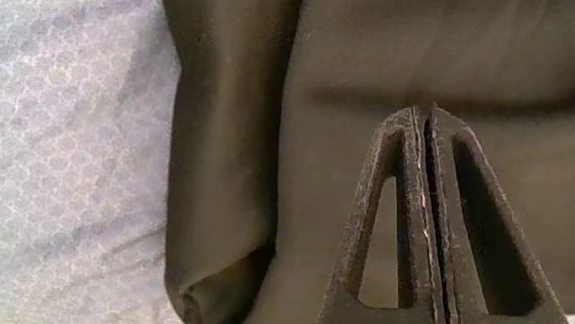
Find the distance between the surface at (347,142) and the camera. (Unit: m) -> 0.256 meters.
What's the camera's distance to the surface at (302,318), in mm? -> The surface at (302,318) sits about 265 millimeters away.
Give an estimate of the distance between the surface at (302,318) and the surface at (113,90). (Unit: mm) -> Around 127 millimeters, point to point.
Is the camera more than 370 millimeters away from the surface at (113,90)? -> no
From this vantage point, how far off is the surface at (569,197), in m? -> 0.316 meters from the camera.
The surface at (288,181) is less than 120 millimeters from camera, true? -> no
